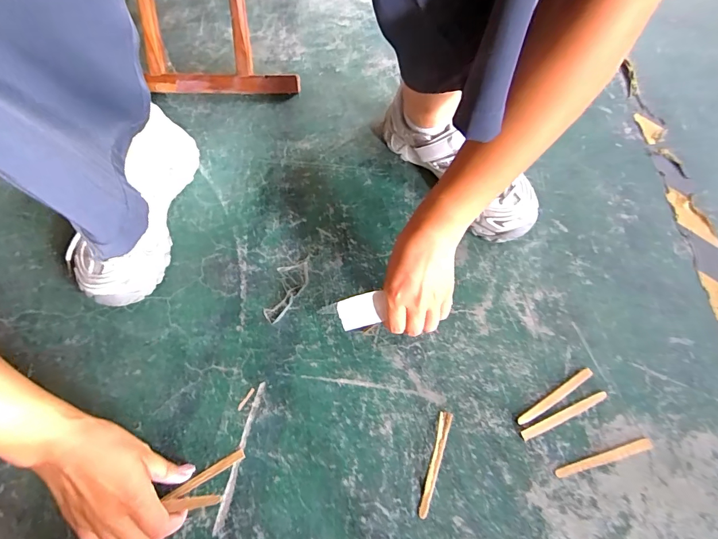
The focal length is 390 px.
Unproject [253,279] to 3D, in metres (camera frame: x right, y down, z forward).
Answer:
(-0.138, 0.013, 0.510)

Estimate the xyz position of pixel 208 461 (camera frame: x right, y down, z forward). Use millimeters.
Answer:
(-162, 207, 420)

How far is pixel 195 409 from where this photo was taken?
1.452 ft

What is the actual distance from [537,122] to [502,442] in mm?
329

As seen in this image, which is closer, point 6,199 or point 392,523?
point 392,523

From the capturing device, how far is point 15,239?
53.3cm

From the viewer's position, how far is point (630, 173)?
0.575 metres

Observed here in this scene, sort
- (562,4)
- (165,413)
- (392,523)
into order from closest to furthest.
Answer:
(562,4)
(392,523)
(165,413)

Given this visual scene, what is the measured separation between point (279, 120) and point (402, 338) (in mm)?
399

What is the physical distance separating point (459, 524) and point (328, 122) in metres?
0.565

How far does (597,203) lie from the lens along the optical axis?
564mm

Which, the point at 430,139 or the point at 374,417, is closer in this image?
the point at 374,417

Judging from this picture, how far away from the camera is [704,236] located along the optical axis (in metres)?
0.539

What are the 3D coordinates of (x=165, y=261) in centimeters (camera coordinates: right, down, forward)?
(-25.3, -1.0, 50.8)

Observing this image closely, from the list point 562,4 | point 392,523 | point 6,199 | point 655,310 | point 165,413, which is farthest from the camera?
point 6,199

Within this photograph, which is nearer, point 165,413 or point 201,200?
point 165,413

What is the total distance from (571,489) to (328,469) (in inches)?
10.08

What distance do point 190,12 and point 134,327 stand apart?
625mm

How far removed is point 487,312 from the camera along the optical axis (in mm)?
489

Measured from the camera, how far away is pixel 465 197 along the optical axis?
357 mm

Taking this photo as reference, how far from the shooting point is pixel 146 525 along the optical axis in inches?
13.64

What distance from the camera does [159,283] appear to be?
1.646ft

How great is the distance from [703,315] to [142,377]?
70.0cm
